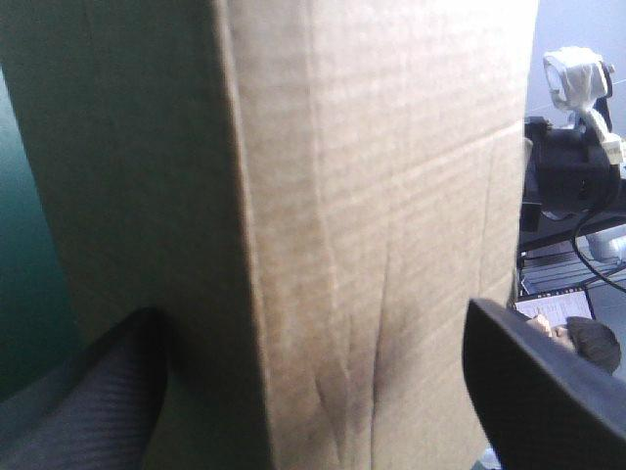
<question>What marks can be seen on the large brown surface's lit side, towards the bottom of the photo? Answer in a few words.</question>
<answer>Creases and wrinkles</answer>
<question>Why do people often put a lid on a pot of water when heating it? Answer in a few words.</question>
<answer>So it boils faster</answer>
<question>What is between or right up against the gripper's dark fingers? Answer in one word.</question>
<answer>Box</answer>
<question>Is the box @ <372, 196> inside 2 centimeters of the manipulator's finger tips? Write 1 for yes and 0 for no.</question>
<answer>0</answer>
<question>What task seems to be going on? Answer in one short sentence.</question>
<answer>The gripper seems to be grasping or handling a cardboard box.</answer>
